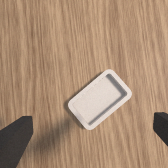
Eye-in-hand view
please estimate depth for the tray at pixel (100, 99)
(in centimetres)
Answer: 24.8 centimetres
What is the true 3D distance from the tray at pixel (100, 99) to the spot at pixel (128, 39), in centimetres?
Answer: 10.9 centimetres
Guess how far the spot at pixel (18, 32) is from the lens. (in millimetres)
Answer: 264 millimetres
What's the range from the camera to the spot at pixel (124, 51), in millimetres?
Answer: 254 millimetres
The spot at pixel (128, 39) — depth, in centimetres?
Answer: 25.5 centimetres
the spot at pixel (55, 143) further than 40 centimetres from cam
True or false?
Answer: false
